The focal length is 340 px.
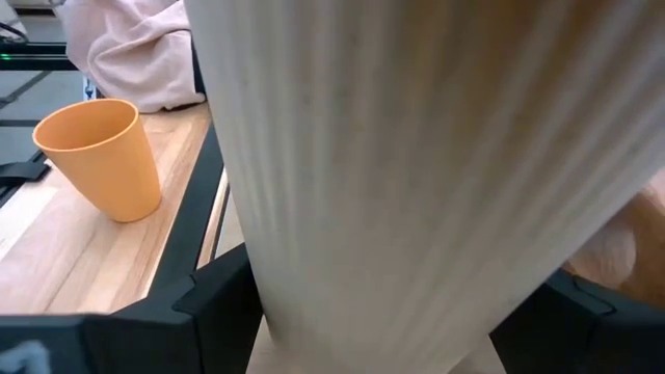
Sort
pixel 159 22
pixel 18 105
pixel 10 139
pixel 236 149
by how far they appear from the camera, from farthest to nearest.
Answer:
pixel 18 105
pixel 10 139
pixel 159 22
pixel 236 149

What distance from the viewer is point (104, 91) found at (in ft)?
1.563

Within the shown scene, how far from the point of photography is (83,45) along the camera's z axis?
466mm

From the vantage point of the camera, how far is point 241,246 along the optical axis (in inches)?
3.55

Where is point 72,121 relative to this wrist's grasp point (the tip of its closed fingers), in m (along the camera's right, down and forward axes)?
(-0.247, -0.081, 0.191)

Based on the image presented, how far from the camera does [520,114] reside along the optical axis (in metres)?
0.043

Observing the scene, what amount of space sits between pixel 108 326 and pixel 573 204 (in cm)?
6.7

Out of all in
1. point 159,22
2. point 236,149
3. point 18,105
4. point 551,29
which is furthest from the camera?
point 18,105

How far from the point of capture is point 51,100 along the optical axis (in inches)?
84.01

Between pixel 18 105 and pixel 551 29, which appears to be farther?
pixel 18 105

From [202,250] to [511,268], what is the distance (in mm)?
82

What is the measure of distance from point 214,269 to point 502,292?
0.202ft

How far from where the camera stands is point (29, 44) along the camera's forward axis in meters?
0.583

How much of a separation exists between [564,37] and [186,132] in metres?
0.470

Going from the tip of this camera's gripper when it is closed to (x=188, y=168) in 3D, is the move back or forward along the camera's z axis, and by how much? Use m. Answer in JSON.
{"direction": "forward", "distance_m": 0.285}

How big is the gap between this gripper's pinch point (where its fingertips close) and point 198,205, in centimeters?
5.7

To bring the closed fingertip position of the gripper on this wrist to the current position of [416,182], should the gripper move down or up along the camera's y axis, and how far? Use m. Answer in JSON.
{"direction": "up", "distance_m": 0.020}

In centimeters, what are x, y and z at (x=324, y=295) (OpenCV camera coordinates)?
(-0.2, 2.2, 6.8)

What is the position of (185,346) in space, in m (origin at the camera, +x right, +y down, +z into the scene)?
(-0.025, 0.026, 0.056)

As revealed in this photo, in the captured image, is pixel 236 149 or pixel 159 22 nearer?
pixel 236 149

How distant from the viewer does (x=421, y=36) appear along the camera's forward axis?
0.126 feet

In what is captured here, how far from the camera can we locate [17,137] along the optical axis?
1.828 metres

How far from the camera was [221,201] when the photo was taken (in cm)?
11.9

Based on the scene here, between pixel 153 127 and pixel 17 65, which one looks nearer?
pixel 153 127

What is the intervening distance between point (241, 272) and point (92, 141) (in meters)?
0.324

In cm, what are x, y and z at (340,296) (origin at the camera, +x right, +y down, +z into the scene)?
(0.1, 2.1, 6.7)

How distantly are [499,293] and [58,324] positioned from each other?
69 millimetres
